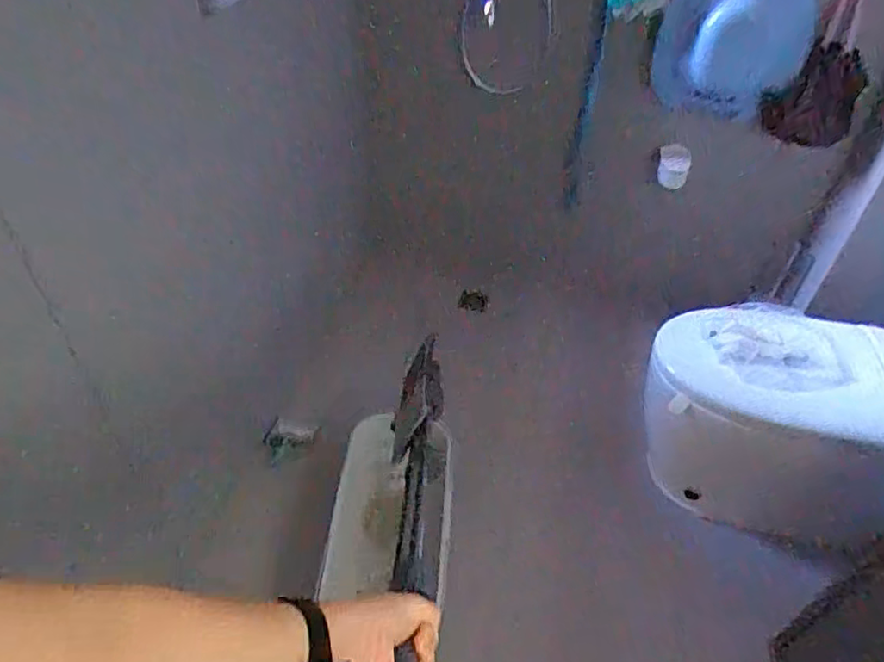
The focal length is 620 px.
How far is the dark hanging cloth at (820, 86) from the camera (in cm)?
149.9
